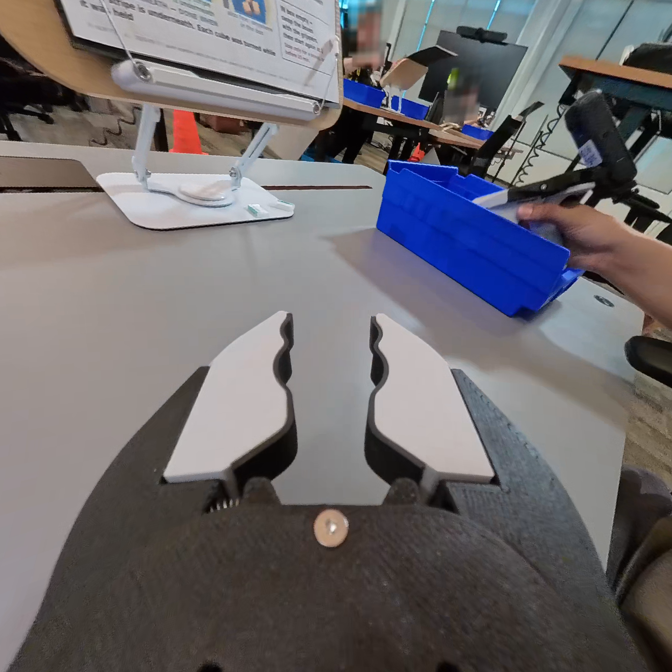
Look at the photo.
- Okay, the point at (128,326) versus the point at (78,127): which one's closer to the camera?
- the point at (128,326)
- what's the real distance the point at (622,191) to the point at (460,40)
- 6761 mm
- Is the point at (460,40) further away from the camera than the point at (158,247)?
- yes
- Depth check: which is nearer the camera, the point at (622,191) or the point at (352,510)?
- the point at (352,510)
